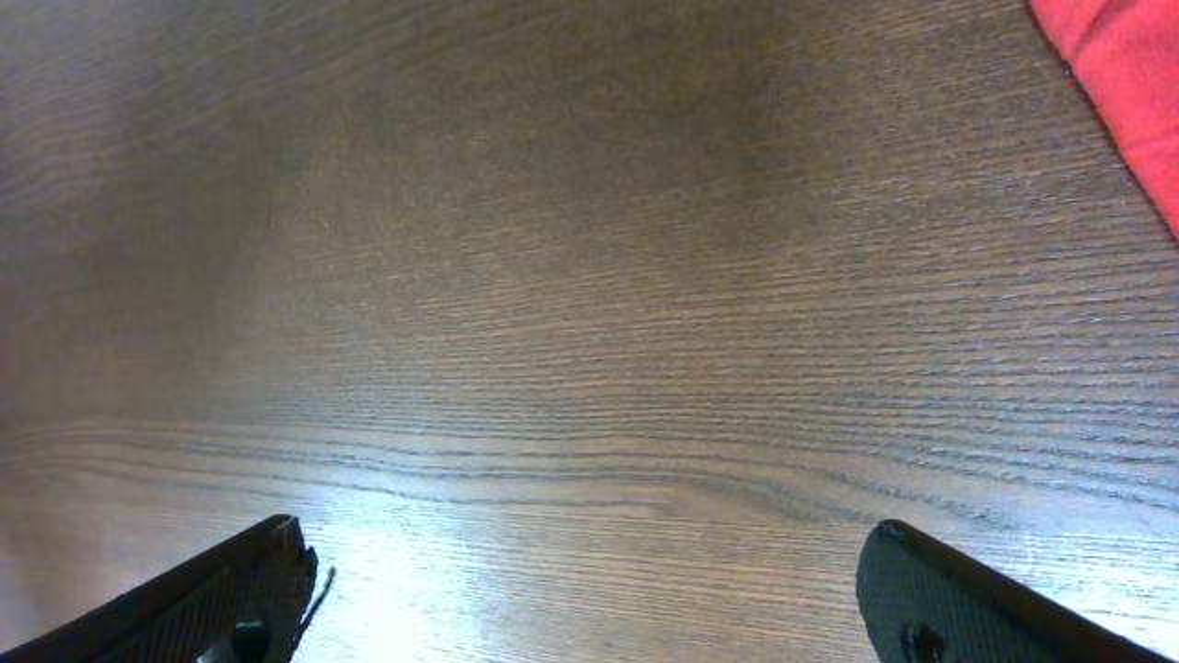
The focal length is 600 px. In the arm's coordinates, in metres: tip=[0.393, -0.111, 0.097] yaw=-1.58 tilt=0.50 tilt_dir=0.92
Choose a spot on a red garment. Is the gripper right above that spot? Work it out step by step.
Red garment: pixel (1115, 35)
Where the gripper would land: (719, 395)
Gap right in the image ≈ 0.088 m
Gap up in the image ≈ 0.096 m
Image right, in the arm's axes = (cos(yaw), sin(yaw)) = (cos(-1.58), sin(-1.58)) = (-0.009, -1.000)
Image up, in the arm's axes = (-sin(yaw), cos(yaw)) = (1.000, -0.009)
Move = gap right · image right + gap up · image up = 0.088 · (-0.009, -1.000) + 0.096 · (1.000, -0.009) = (0.095, -0.089) m
New position = tip + move = (0.393, -0.111) + (0.095, -0.089) = (0.488, -0.200) m
Distance to move = √(0.095² + (-0.089)²) = 0.130 m
Lined up (within 0.02 m)? 0.130 ≥ 0.02, so no
